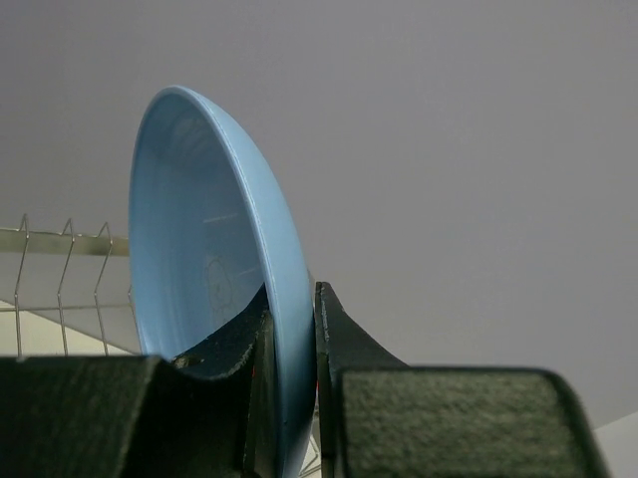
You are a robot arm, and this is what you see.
**Question:** Would you say the point at 479,119 or the point at 318,219 is farther from the camera?
**Answer:** The point at 318,219

**Question:** What's the depth to the point at 616,21 (mm)?
**Answer:** 372 mm

**Question:** checking depth order, the point at 212,173 or the point at 186,376 nearer the camera?
**Answer:** The point at 186,376

**Question:** How far is the point at 483,283 from where the picture was taken (mm)?
**Answer:** 561 mm

**Question:** how far the point at 212,173 from the point at 186,376
(in mm)
**Answer:** 168 mm

